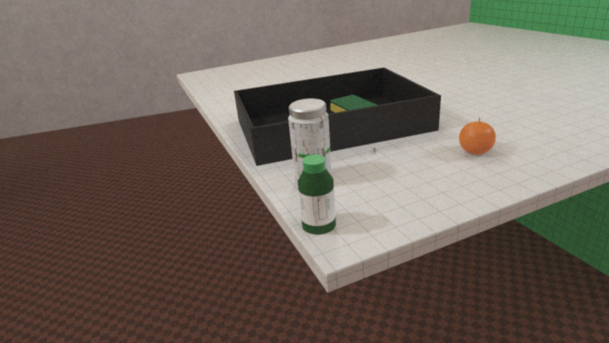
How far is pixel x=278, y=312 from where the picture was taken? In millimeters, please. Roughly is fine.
1581 mm
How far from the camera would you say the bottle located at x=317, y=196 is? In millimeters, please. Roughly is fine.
541 mm
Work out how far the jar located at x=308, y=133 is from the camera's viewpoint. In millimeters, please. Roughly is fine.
632 mm
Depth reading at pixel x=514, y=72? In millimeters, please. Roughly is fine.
1161 mm
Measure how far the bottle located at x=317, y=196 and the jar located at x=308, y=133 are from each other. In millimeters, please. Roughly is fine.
129 mm
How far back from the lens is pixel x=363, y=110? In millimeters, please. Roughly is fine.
782 mm
